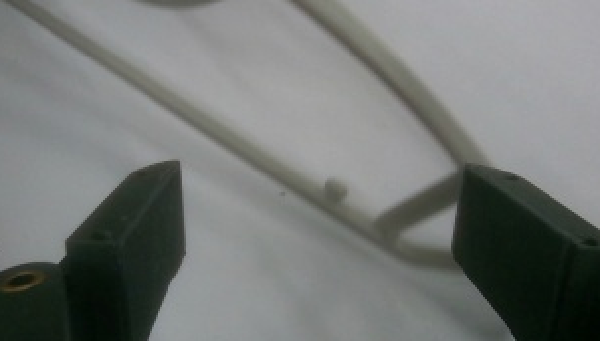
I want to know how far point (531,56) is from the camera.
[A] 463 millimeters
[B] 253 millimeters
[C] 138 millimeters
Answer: [B]
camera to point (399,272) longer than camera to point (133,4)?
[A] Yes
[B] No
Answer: [B]
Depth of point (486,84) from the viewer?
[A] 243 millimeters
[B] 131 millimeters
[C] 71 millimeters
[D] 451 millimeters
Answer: [A]
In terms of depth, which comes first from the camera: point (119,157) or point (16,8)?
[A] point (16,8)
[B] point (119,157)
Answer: [B]
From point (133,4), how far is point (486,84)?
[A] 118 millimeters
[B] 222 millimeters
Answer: [B]
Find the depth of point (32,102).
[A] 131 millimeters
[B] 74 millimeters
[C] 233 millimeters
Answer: [C]
